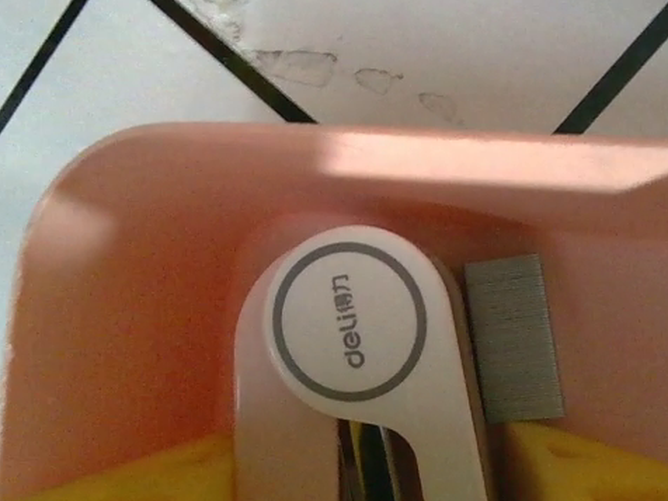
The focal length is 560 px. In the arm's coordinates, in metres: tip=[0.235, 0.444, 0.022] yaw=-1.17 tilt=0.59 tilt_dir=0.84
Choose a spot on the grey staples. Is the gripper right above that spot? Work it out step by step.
Grey staples: pixel (514, 338)
Where the gripper would land: (376, 457)
Error right in the image ≈ 0.023 m
Error up in the image ≈ 0.020 m
Image right, in the arm's axes = (cos(yaw), sin(yaw)) = (cos(-1.17), sin(-1.17)) = (0.390, -0.921)
Image up, in the arm's axes = (-sin(yaw), cos(yaw)) = (0.921, 0.390)
Move = error right * image right + error up * image up = 0.023 * (0.390, -0.921) + 0.020 * (0.921, 0.390) = (0.027, -0.013) m
Goal = tip + move = (0.235, 0.444) + (0.027, -0.013) = (0.262, 0.431) m
Distance to move = sqrt(0.027^2 + (-0.013)^2) = 0.030 m
Lined up (within 0.02 m)? 0.030 >= 0.02, so no
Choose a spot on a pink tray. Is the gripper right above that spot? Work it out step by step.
Pink tray: pixel (127, 275)
Where the gripper would land: (376, 457)
Error right in the image ≈ -0.030 m
Error up in the image ≈ 0.031 m
Image right, in the arm's axes = (cos(yaw), sin(yaw)) = (cos(-1.17), sin(-1.17)) = (0.390, -0.921)
Image up, in the arm's axes = (-sin(yaw), cos(yaw)) = (0.921, 0.390)
Move = error right * image right + error up * image up = -0.030 * (0.390, -0.921) + 0.031 * (0.921, 0.390) = (0.017, 0.040) m
Goal = tip + move = (0.235, 0.444) + (0.017, 0.040) = (0.252, 0.484) m
Distance to move = sqrt(0.017^2 + 0.040^2) = 0.043 m
Lined up (within 0.02 m)? 0.043 >= 0.02, so no
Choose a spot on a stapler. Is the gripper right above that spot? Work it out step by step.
Stapler: pixel (351, 331)
Where the gripper would land: (376, 457)
Error right in the image ≈ 0.002 m
Error up in the image ≈ 0.023 m
Image right, in the arm's axes = (cos(yaw), sin(yaw)) = (cos(-1.17), sin(-1.17)) = (0.390, -0.921)
Image up, in the arm's axes = (-sin(yaw), cos(yaw)) = (0.921, 0.390)
Move = error right * image right + error up * image up = 0.002 * (0.390, -0.921) + 0.023 * (0.921, 0.390) = (0.022, 0.007) m
Goal = tip + move = (0.235, 0.444) + (0.022, 0.007) = (0.257, 0.451) m
Distance to move = sqrt(0.022^2 + 0.007^2) = 0.023 m
Lined up (within 0.02 m)? 0.023 >= 0.02, so no
